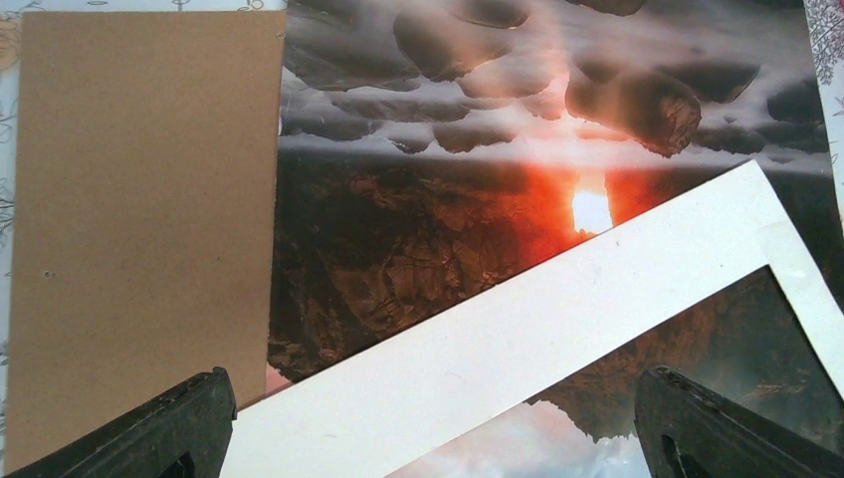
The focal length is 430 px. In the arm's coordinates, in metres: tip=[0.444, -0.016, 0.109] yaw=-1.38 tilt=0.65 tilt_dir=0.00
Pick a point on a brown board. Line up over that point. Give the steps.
Brown board: at (147, 133)
Where the gripper would land: (402, 361)
Error right in the image: about -0.113 m
Error up in the image: about 0.098 m
Image right, in the arm's axes = (cos(yaw), sin(yaw)) = (cos(-1.38), sin(-1.38)) = (0.190, -0.982)
Image up, in the arm's axes = (-sin(yaw), cos(yaw)) = (0.982, 0.190)
Move = error right * image right + error up * image up = -0.113 * (0.190, -0.982) + 0.098 * (0.982, 0.190) = (0.075, 0.130) m
New position = tip + move = (0.444, -0.016) + (0.075, 0.130) = (0.519, 0.114) m
Distance to move = sqrt(0.075^2 + 0.130^2) = 0.150 m
Lined up already (within 0.02 m)? 0.150 >= 0.02, so no
